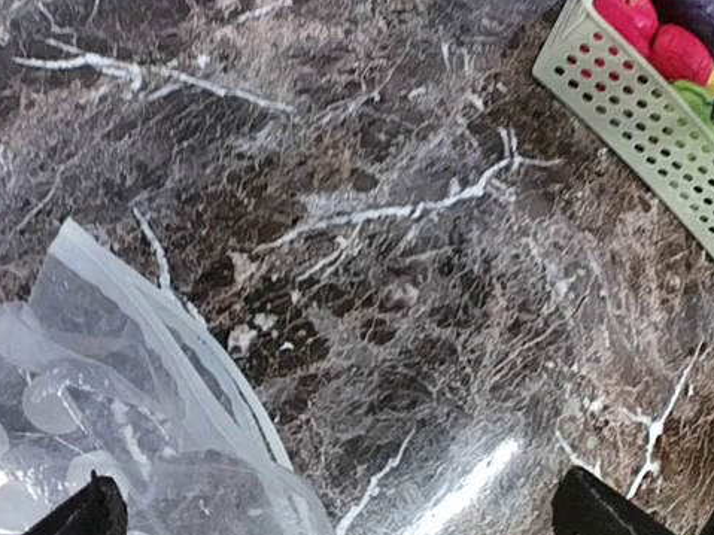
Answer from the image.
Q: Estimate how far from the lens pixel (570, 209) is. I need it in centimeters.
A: 33.5
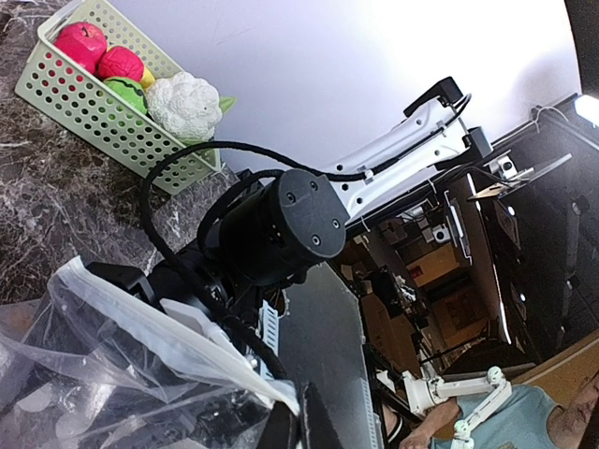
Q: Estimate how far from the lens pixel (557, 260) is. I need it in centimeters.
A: 315.2
